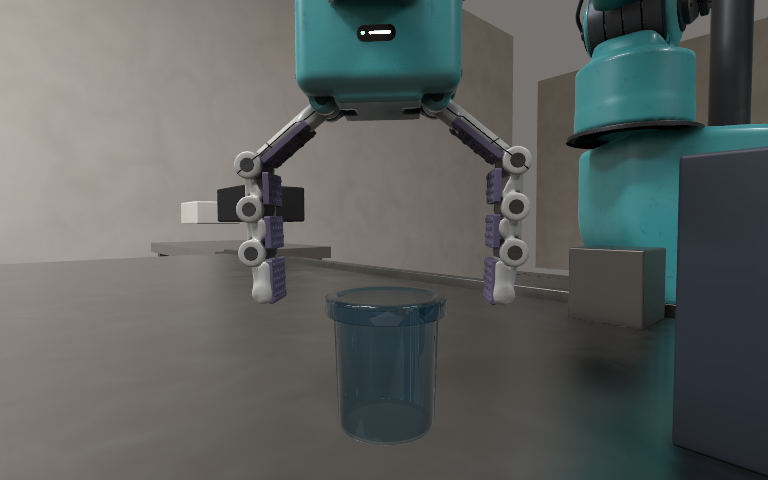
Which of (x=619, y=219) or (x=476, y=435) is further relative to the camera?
(x=619, y=219)

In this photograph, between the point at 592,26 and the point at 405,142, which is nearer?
the point at 592,26

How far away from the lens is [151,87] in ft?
10.713

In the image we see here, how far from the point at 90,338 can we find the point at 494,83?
679.1 centimetres

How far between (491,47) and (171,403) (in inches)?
275.30

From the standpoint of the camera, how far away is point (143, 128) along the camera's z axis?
3237 millimetres

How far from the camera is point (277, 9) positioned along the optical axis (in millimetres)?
3952

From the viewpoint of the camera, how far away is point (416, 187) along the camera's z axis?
5.282 m

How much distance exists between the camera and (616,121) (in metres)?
0.540

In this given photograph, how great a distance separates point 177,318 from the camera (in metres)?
0.435

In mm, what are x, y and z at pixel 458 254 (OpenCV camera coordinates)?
(1072, 209, 5888)

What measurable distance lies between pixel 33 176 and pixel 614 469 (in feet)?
12.064

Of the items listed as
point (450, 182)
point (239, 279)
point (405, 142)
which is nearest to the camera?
point (239, 279)

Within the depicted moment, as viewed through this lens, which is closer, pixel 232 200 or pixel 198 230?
pixel 232 200

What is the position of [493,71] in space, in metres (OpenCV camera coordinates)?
(1.692, -2.604, 6.325)

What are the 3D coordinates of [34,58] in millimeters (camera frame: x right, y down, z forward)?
(-2388, -1240, 2796)

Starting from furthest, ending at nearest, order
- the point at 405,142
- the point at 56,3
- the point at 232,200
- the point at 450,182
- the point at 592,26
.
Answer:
the point at 450,182, the point at 405,142, the point at 56,3, the point at 232,200, the point at 592,26

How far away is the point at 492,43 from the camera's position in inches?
247.52

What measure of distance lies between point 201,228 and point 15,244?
3.954 feet

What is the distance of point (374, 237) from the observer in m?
4.840

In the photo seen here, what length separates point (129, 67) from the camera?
10.376 ft

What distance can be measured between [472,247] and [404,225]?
4.754 ft

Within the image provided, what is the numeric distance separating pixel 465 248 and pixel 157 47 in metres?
4.378
